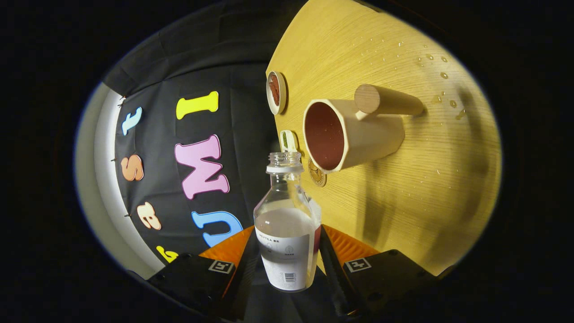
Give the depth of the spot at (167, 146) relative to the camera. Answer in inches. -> 24.7
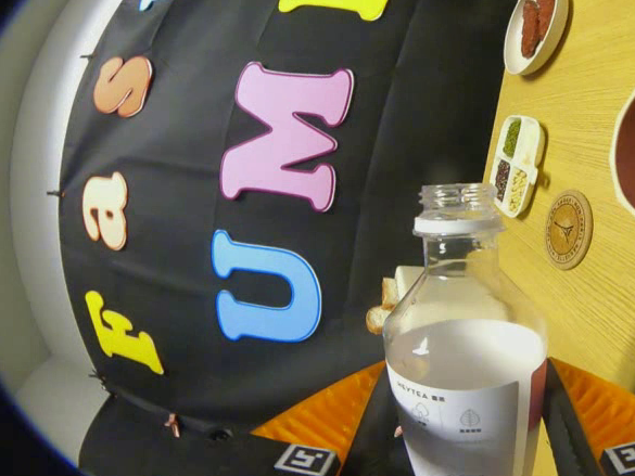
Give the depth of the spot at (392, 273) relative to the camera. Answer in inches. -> 31.1
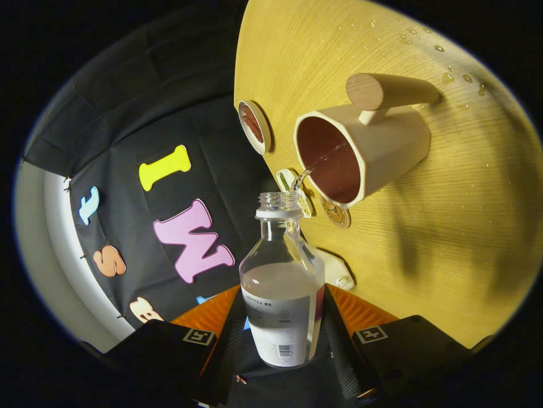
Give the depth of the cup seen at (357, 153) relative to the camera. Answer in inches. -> 3.4
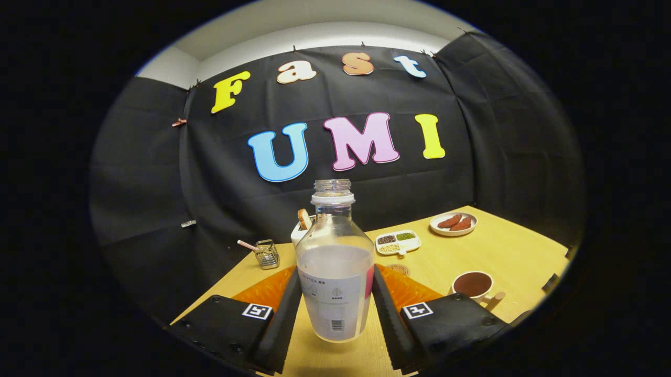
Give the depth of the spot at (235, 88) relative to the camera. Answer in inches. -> 27.0
